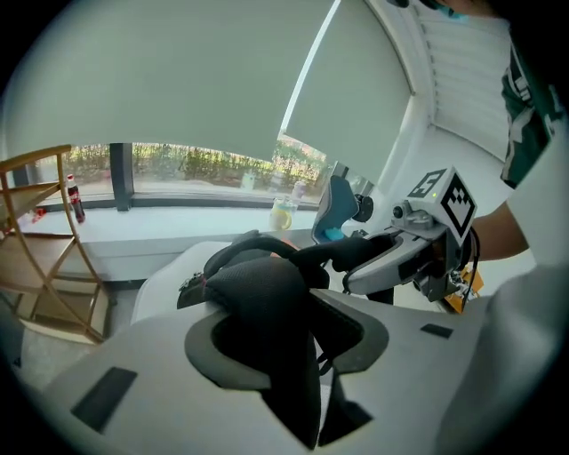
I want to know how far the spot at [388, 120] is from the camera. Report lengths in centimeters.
119.0

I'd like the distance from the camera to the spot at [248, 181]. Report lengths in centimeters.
104.2

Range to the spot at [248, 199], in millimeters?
1014

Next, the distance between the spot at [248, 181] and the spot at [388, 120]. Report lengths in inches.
75.1

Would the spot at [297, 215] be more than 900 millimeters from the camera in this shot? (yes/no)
Yes

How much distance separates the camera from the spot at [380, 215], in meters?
1.950

